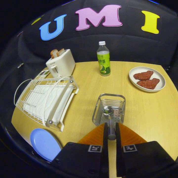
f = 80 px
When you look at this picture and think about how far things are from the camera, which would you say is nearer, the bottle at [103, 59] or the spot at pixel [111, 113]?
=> the spot at pixel [111, 113]
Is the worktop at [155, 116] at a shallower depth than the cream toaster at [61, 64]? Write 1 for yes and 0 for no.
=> 1
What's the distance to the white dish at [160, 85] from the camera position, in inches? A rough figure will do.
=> 12 in
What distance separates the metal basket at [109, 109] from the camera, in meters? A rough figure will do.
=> 0.27 m
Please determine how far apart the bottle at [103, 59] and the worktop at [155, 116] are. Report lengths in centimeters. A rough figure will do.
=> 37 cm
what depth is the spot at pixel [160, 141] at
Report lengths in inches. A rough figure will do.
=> 5 in
